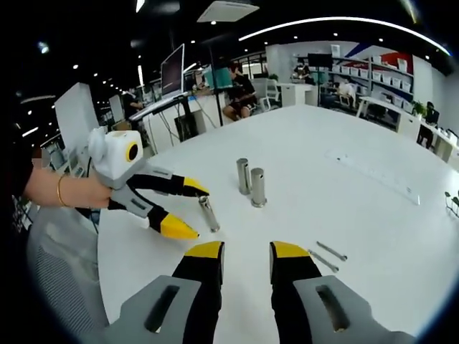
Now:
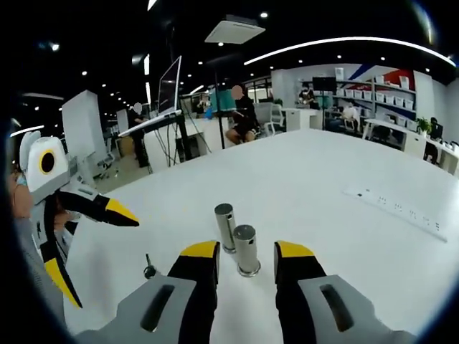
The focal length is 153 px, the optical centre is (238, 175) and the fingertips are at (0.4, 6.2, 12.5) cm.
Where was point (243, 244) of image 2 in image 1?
[256, 179]
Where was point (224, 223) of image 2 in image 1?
[242, 170]
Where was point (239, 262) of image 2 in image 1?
[252, 197]
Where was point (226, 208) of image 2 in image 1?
[243, 160]
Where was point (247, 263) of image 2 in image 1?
[257, 196]
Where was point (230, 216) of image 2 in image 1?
[246, 165]
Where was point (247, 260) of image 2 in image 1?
[258, 194]
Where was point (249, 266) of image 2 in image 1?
[259, 198]
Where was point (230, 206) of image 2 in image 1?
[246, 159]
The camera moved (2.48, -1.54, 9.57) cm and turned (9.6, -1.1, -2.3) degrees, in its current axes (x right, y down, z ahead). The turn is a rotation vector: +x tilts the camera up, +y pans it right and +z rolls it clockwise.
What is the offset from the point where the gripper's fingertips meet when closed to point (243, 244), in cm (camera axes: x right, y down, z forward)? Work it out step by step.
In image 1: (256, 179)
Lens distortion: too large to triangulate
Depth by eye: about 12.0 cm
Right of the camera: about 0.4 cm
Down from the camera: about 5.8 cm
Offset = (right, down, depth) - fingertips = (0.4, 5.8, 12.0) - (0.4, 6.2, 12.5) = (0.0, -0.4, -0.5) cm
Between the fingers? yes
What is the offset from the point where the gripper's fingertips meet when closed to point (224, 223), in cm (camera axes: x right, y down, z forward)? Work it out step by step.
In image 1: (242, 170)
Lens distortion: small
Without the rotation = (242, 170) rotated by (-9.6, 1.1, 2.3) degrees = (245, 196)
Shift in y = 196 - 223 = -27 px
Pixels from centre = 196 - 175 = 21 px
Depth = (focal length * move down - pixels from centre * move ahead) / shift = (153 * (-1.54) - 21 * 9.57) / (-27) = (-235.62 - 200.97) / (-27) = -436.59 / (-27) = 16.2 cm
Right of the camera = (x - centre x) * depth / focal length = (224 - 238) * 16.2 / 153 = -1.5 cm
Down from the camera = (y - centre y) * depth / focal length = (223 - 175) * 16.2 / 153 = 5.1 cm
Offset = (right, down, depth) - fingertips = (-1.5, 5.1, 16.2) - (0.4, 6.2, 12.5) = (-1.9, -1.1, 3.7) cm
Between the fingers? no
